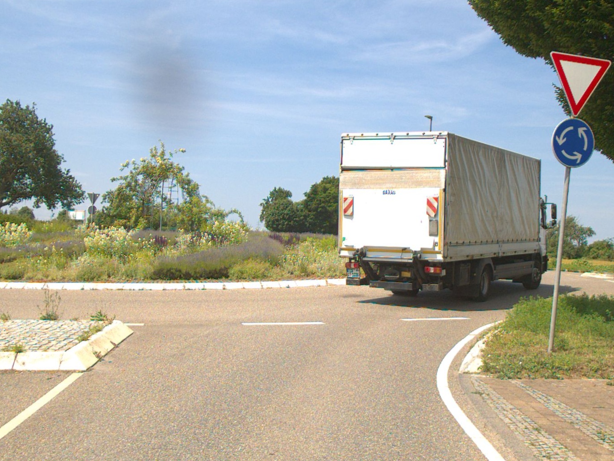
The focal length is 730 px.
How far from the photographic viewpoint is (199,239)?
79.2 ft

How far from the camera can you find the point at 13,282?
61.3 ft

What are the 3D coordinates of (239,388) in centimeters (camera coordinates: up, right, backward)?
(-152, -68, -729)

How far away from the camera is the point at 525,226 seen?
1988 centimetres

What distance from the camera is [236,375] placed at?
26.1 ft

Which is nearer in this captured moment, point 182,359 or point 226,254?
point 182,359

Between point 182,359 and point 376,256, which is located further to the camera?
point 376,256

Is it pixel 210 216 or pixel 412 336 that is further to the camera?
pixel 210 216

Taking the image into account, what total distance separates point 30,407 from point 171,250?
50.2 ft

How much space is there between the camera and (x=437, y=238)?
14974 mm

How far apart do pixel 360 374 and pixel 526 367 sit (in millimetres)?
2002

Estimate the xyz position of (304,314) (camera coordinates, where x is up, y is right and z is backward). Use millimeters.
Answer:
(-1552, -54, -13973)

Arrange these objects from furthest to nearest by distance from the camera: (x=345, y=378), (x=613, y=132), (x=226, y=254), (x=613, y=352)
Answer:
(x=226, y=254) → (x=613, y=132) → (x=613, y=352) → (x=345, y=378)

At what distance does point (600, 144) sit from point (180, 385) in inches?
301

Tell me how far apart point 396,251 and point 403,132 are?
2398 mm

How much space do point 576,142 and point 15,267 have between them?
52.1ft

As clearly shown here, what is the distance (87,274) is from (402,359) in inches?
483

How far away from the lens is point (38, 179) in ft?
217

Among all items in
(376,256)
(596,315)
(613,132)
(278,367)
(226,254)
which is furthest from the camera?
(226,254)

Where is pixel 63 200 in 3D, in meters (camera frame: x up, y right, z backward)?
(2.76, -23.35, -69.45)

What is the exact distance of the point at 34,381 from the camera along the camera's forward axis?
24.5 ft

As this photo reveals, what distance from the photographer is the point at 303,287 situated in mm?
19449

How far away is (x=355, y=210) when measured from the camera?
15.9 metres
